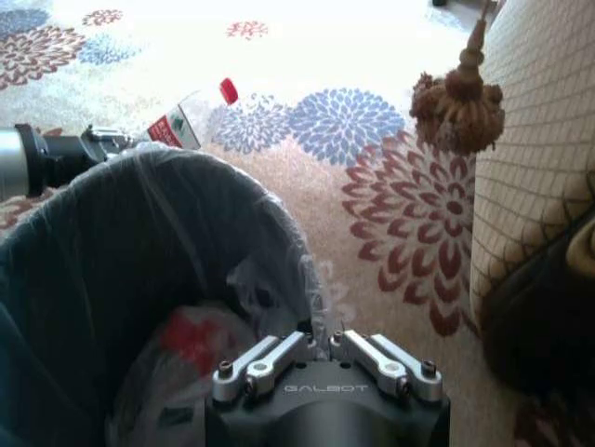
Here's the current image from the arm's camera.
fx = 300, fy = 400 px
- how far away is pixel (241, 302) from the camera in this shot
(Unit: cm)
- 24.8 centimetres.
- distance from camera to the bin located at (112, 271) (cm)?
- 23.3 centimetres.
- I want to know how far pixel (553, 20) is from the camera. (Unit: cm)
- 55.3 centimetres.
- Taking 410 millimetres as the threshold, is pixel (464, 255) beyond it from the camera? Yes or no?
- Yes.
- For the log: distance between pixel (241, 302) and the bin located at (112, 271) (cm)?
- 10.1 centimetres.
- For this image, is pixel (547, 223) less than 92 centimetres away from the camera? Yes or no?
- Yes.
